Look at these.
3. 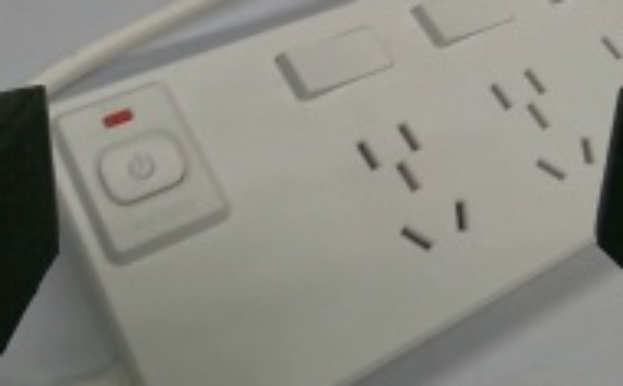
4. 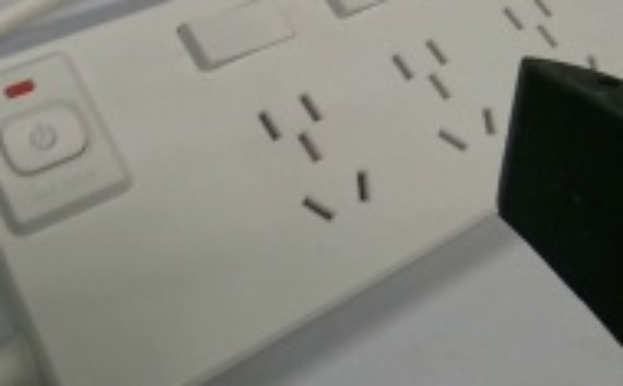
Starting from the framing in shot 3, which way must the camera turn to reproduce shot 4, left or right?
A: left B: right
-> B
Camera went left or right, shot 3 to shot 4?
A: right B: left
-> A
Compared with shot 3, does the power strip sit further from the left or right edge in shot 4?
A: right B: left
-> A
